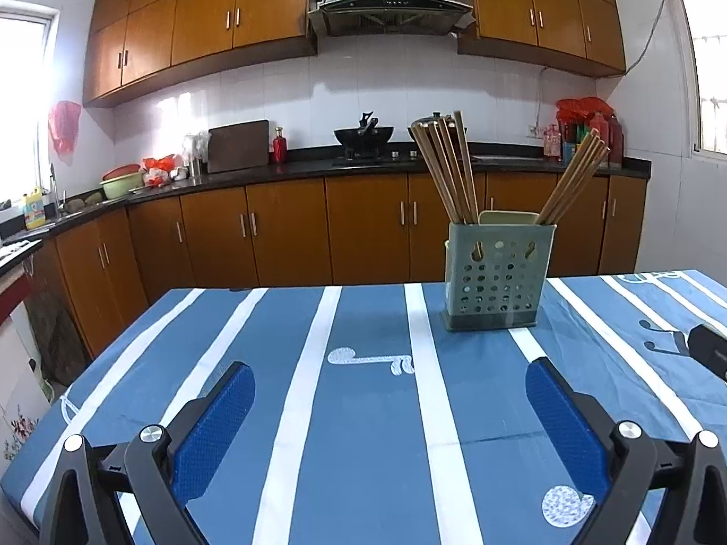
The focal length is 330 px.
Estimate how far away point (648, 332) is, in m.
0.36
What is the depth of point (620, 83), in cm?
155.0
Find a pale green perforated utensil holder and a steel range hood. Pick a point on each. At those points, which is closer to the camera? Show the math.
Pale green perforated utensil holder: at (496, 291), depth ≈ 38.9 cm
Steel range hood: at (392, 3), depth ≈ 122.3 cm
Depths: 38.9 < 122.3
Answer: pale green perforated utensil holder
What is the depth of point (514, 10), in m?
1.31
